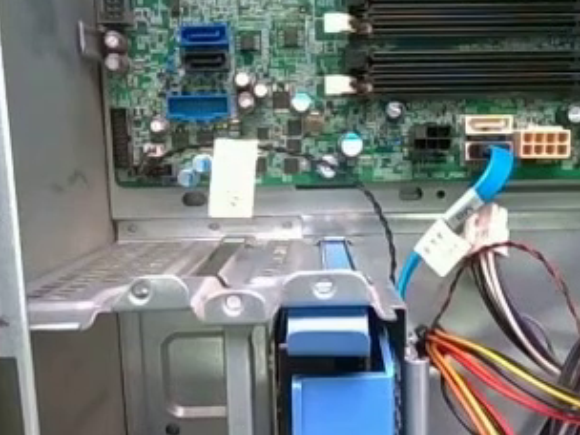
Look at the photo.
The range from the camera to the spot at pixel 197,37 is 288 mm.
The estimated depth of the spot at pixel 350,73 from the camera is 280 mm.
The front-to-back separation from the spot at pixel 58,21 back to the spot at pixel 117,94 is 40 mm.
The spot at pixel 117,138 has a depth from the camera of 290 mm.
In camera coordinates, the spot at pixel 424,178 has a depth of 294 mm.
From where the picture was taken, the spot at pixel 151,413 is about 318 mm away.
